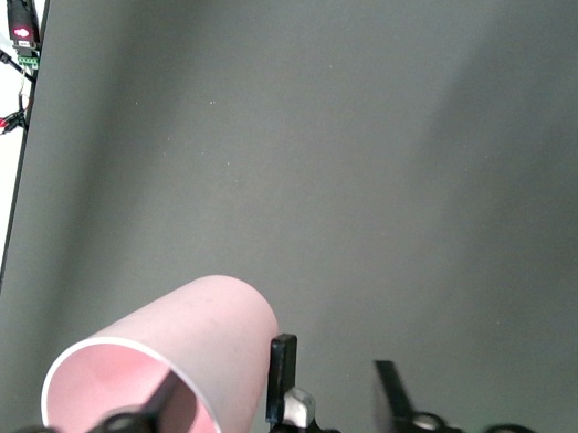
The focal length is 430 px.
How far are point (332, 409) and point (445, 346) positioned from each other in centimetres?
21.8

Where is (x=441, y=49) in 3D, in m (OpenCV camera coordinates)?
(0.174, -0.191, 0.487)

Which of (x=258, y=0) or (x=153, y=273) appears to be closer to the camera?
(x=258, y=0)

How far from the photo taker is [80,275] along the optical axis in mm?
702

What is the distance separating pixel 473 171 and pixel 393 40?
7.24 inches

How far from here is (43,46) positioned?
0.587 meters

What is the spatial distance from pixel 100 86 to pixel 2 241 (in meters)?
0.334

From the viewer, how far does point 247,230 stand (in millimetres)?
611

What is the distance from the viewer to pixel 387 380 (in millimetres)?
136

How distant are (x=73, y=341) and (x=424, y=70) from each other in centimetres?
71.3

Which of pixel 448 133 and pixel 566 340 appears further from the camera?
pixel 566 340

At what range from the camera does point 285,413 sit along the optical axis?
195 mm

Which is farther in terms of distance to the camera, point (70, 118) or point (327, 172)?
point (70, 118)

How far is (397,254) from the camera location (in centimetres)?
57.6

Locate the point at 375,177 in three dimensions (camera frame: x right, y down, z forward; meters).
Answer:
(0.111, -0.050, 0.549)

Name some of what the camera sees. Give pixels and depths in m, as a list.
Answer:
- cup (207, 334): 0.157 m

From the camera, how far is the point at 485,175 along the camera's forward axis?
52.0 centimetres

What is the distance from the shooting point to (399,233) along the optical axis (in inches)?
22.29
